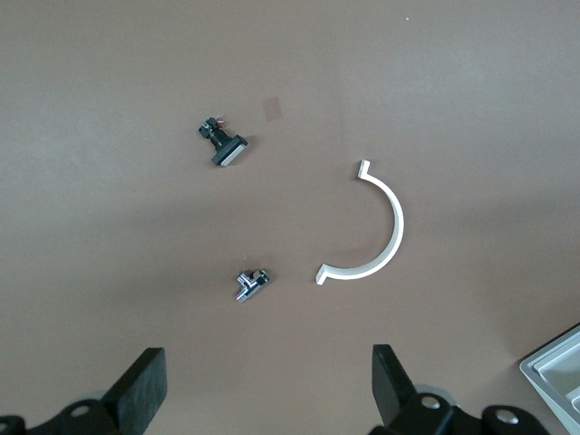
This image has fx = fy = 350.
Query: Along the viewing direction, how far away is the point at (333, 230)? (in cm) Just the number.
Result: 52.6
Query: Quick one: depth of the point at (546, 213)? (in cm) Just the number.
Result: 51.7
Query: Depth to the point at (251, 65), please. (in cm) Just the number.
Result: 47.6
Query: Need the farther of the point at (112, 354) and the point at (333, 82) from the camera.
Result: point at (112, 354)
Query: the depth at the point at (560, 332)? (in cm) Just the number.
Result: 56.0
